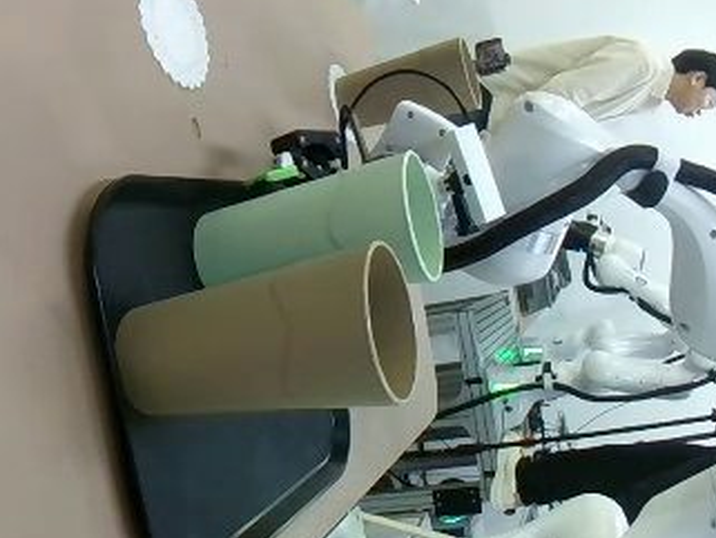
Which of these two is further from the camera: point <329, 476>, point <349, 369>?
Point <329, 476>
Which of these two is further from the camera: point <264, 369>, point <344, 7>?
Point <344, 7>
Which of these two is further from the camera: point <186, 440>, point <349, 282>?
Point <186, 440>
